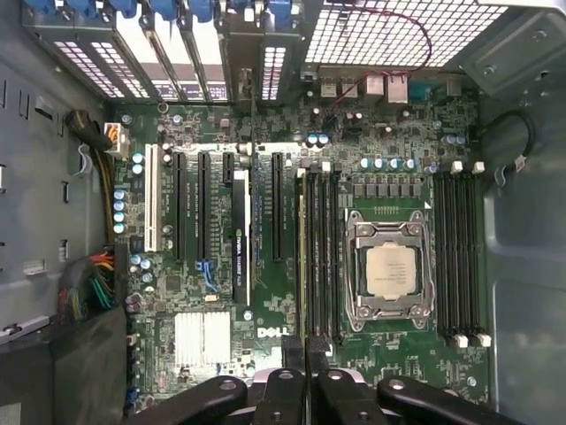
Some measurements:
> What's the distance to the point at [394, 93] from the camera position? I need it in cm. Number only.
28.3
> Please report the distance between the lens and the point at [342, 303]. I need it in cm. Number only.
29.9
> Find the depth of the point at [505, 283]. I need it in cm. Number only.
29.1
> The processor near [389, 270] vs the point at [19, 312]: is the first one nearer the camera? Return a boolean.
false
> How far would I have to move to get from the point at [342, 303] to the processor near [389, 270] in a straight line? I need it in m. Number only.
0.049
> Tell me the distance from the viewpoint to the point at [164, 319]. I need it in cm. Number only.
28.7
